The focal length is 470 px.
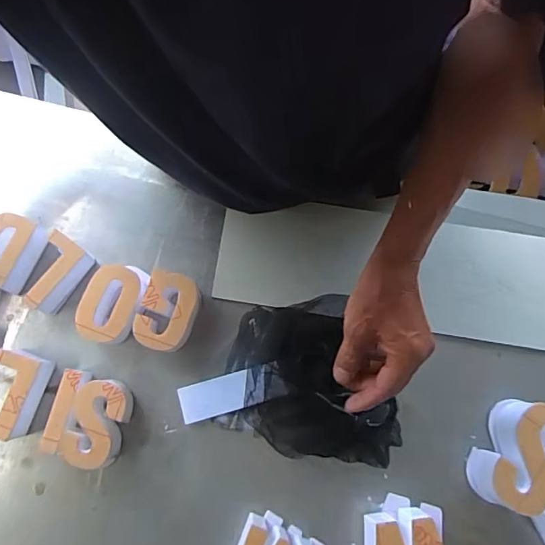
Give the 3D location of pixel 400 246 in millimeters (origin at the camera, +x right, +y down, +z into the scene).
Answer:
(109, -23, 410)

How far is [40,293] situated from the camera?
50.2 cm

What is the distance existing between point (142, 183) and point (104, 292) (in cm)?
16.0

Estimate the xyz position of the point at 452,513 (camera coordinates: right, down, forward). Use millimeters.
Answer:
(191, 258, 526)

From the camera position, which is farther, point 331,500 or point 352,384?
point 331,500

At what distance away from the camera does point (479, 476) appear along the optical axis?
531 mm

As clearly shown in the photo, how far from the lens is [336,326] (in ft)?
1.76

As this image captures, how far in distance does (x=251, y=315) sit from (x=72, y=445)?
23.3 cm

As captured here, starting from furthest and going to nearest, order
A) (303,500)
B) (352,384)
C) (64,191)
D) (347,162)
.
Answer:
(64,191) > (303,500) > (352,384) > (347,162)

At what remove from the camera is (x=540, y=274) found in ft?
1.97

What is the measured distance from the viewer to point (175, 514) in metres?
0.50

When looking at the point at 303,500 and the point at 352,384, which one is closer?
the point at 352,384

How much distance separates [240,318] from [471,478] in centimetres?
30.5

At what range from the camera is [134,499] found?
1.653ft

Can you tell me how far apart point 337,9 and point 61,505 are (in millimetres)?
546

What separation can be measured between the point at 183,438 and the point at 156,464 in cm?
3.9

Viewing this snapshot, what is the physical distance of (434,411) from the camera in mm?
551

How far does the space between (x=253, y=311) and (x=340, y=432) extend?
0.16 m

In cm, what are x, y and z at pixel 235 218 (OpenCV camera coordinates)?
(-4.7, -6.7, 58.0)

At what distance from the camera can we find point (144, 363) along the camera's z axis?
535mm

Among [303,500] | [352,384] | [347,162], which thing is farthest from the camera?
[303,500]

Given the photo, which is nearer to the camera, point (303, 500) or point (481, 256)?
point (303, 500)

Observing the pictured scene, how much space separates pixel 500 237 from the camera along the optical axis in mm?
599
